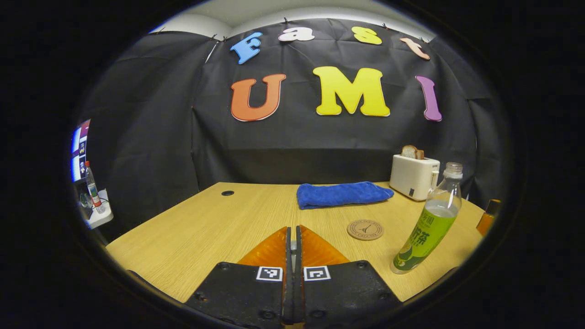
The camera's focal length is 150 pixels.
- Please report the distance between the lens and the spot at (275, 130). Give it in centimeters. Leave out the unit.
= 62.9
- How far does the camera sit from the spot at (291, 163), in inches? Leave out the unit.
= 25.1
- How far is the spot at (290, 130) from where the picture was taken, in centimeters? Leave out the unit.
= 61.6
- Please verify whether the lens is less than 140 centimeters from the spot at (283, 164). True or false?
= True
